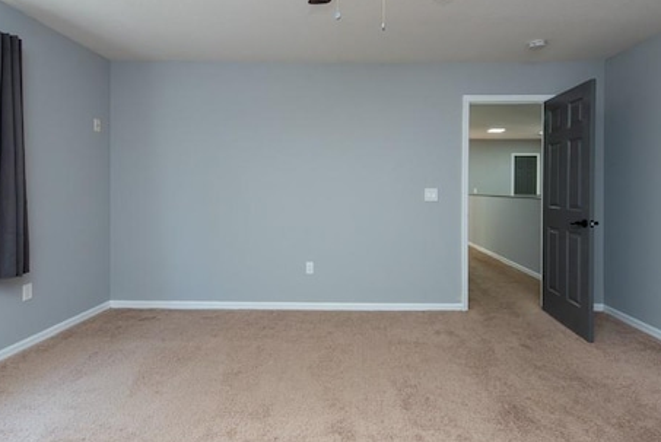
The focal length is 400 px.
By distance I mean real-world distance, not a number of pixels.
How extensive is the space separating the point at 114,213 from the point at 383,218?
258 centimetres

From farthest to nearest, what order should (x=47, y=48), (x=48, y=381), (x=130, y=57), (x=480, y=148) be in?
(x=480, y=148)
(x=130, y=57)
(x=47, y=48)
(x=48, y=381)

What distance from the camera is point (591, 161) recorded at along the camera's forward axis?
2.85 metres

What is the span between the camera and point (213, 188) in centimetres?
389

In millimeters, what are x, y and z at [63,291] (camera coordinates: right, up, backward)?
(-2145, -547, -3422)

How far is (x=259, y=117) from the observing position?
3800mm

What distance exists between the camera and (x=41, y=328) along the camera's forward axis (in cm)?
321

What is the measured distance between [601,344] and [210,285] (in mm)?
3333

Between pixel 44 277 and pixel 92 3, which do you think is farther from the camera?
pixel 44 277

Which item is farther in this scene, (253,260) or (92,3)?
(253,260)

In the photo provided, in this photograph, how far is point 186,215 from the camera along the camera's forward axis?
3926 mm

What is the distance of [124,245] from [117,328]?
2.86 ft

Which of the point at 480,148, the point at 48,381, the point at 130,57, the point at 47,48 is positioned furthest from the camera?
the point at 480,148

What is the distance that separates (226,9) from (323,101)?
4.34ft

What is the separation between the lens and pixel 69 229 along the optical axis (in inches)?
135

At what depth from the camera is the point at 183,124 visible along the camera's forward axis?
3851mm

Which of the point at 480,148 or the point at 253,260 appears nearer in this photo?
the point at 253,260

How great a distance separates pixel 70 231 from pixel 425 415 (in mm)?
3090

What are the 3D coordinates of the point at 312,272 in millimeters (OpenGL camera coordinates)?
(-153, -475, -3895)

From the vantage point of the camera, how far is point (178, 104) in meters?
3.83

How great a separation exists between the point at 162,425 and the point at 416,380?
1404 mm

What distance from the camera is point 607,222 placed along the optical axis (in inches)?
139

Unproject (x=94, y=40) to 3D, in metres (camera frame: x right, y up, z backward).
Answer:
(-1.93, 1.50, -3.28)
